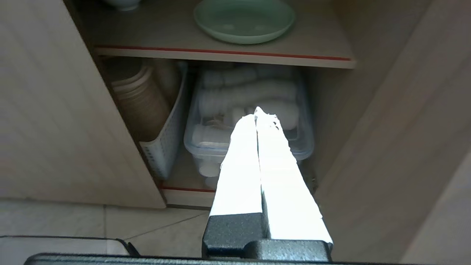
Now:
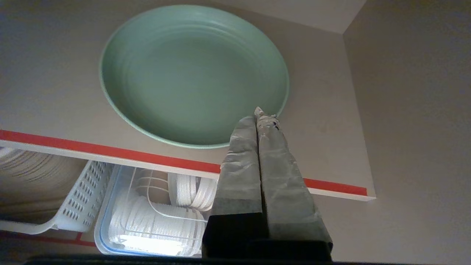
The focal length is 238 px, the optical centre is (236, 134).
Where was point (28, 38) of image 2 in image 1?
[153, 17]
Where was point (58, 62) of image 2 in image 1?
[169, 24]
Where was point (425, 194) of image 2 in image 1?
[373, 34]
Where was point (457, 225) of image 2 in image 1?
[384, 33]
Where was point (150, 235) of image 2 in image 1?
[219, 141]
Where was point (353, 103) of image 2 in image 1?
[338, 26]
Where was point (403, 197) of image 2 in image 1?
[366, 46]
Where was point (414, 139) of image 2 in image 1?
[365, 16]
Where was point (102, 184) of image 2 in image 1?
[177, 138]
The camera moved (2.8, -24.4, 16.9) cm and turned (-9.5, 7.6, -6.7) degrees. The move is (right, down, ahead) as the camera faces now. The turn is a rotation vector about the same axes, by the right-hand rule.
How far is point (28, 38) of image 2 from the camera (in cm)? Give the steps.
Match in image 1: (153, 17)
Lens distortion: small
With the camera's turn undone = (153, 17) rotated by (9.5, -7.6, 6.7) degrees = (123, -59)
Parallax in y = -59 - 38 = -97 px
Pixels from centre = -59 - 134 = -193 px
Depth = (focal length * move down - pixels from centre * move ahead) / parallax = (238 * (-24.4) - (-193) * 16.9) / (-97) = (-5807.2 - (-3261.7)) / (-97) = -2545.5 / (-97) = 26.2 cm
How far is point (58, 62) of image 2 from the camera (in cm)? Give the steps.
Match in image 1: (169, 24)
Lens distortion: small
With the camera's turn undone = (169, 24) rotated by (9.5, -7.6, 6.7) degrees = (142, -46)
Parallax in y = -46 - 62 = -108 px
Pixels from centre = -46 - 134 = -180 px
Depth = (focal length * move down - pixels from centre * move ahead) / parallax = (238 * (-24.4) - (-180) * 16.9) / (-108) = (-5807.2 - (-3042)) / (-108) = -2765.2 / (-108) = 25.6 cm
